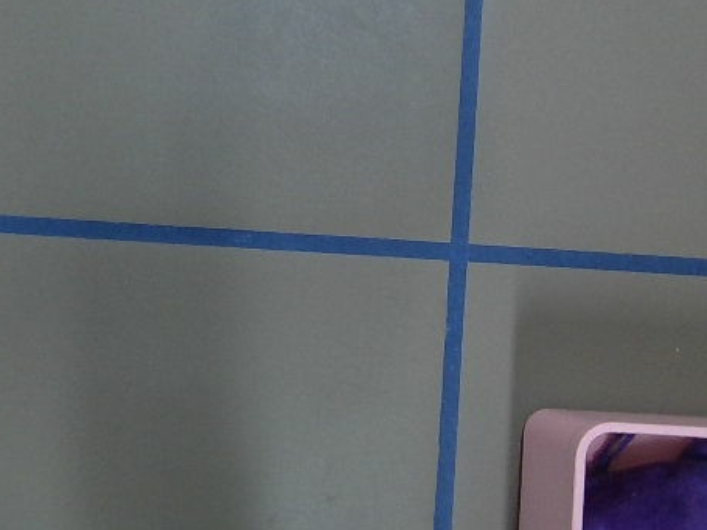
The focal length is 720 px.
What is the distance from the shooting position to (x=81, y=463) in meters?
0.385

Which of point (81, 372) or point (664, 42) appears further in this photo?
point (664, 42)

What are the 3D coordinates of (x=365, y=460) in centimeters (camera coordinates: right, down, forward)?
(0.7, 10.8, 39.4)

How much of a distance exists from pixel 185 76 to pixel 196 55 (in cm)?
1.4

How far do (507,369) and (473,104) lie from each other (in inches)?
5.88

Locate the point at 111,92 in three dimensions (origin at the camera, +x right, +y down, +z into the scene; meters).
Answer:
(-0.134, -0.096, 0.395)

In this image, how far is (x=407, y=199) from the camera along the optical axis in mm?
402

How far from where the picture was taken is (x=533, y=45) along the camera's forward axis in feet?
1.348

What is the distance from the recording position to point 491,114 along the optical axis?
0.408 meters

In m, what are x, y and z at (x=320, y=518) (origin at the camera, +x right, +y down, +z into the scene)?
(-0.018, 0.138, 0.391)

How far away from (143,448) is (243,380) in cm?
6.5

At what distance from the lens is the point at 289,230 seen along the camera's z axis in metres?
0.398

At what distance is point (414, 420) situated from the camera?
397mm

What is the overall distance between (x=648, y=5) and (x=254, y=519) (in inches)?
14.36

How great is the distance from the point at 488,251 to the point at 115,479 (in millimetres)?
240

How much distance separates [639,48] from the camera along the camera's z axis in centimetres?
41.5

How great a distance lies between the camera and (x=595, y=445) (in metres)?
0.397

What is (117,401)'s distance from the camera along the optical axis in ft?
1.272

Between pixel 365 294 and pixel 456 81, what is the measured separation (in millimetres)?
130
